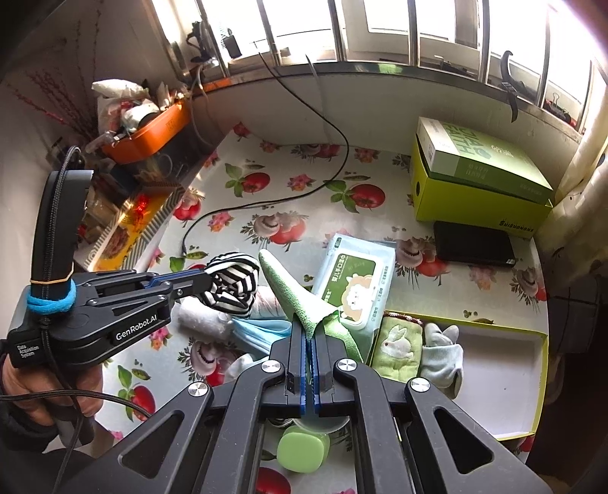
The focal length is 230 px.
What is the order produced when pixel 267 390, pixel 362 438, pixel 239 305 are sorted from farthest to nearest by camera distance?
1. pixel 239 305
2. pixel 267 390
3. pixel 362 438

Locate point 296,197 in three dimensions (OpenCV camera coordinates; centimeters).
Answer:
(-1.3, -11.9, 44.9)

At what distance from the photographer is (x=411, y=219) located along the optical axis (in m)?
0.378

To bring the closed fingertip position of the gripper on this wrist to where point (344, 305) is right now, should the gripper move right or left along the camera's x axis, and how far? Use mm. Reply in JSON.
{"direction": "right", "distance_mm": 43}

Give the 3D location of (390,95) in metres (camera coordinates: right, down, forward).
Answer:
(0.171, -0.319, 0.353)

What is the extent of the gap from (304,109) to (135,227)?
53.4cm

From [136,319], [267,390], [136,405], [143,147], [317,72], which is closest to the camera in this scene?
[267,390]

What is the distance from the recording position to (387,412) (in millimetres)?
55

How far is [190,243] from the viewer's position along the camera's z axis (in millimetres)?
438

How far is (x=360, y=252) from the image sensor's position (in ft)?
0.947

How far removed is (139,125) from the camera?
0.397 metres

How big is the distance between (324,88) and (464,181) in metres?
0.330

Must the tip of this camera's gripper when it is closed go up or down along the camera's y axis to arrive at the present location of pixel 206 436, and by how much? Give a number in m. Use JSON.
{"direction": "down", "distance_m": 0.020}

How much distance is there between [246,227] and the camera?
16.98 inches

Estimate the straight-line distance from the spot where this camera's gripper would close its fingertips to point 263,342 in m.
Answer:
0.164

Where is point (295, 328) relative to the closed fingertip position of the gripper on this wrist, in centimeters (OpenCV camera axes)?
(-0.5, -0.3, -2.2)

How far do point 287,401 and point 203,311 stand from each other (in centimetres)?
30.1

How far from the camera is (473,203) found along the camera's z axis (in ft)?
0.975

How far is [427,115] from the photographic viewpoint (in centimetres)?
35.5

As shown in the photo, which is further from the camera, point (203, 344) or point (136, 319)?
point (203, 344)

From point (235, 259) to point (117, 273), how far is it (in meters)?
0.119

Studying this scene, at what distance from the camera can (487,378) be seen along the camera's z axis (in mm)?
212

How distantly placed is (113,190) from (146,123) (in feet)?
1.136

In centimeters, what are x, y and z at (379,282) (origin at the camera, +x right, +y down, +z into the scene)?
(8.8, 2.8, 26.1)

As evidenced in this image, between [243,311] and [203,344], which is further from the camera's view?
[203,344]

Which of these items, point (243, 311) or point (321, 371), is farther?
point (243, 311)

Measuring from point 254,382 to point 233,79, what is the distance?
61.0 centimetres
